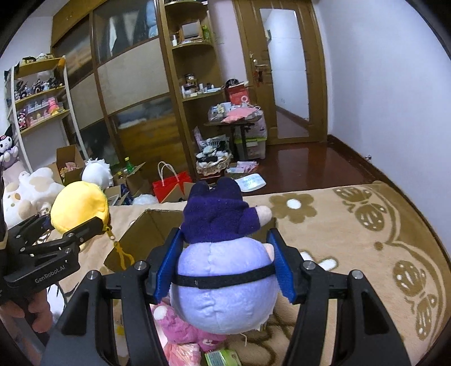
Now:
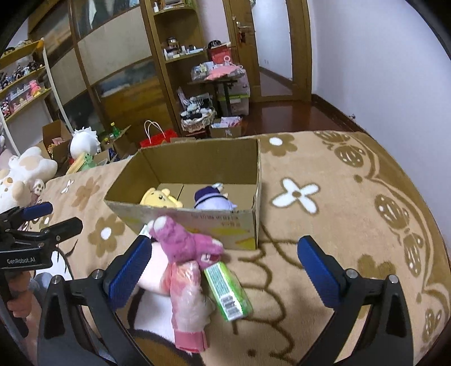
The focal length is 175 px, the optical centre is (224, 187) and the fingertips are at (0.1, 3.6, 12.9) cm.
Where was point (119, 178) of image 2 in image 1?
[125, 235]
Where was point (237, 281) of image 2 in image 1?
[238, 363]
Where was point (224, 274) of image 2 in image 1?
[225, 360]
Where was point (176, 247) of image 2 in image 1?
[176, 335]
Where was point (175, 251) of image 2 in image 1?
[175, 338]
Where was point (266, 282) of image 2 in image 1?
[269, 362]
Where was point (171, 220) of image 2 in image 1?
[172, 312]
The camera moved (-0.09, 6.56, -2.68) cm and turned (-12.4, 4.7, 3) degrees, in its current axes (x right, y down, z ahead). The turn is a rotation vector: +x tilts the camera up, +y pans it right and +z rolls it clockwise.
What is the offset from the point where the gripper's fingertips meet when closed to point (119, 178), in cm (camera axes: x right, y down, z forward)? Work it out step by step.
In image 1: (125, 235)
Lens distortion: too large to triangulate
Depth ≈ 27.6 cm
Right of the camera ≈ -19.1 cm
Down from the camera ≈ -1.6 cm
From the fingertips = (right, down, depth) − fingertips = (-19.1, -1.6, 27.6) − (0.1, 3.6, 12.9) = (-19.2, -5.2, 14.7) cm
Would the fingertips close on that exact spot? no
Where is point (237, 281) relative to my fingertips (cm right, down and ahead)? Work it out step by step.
In image 1: (238, 363)
Lens distortion: too large to triangulate
Depth ≈ 20.6 cm
Right of the camera ≈ 1.6 cm
Down from the camera ≈ 12.5 cm
From the fingertips = (right, down, depth) − fingertips = (1.6, 12.5, 20.6) − (0.1, 3.6, 12.9) = (1.5, 8.9, 7.7) cm
Would the fingertips close on that exact spot? no
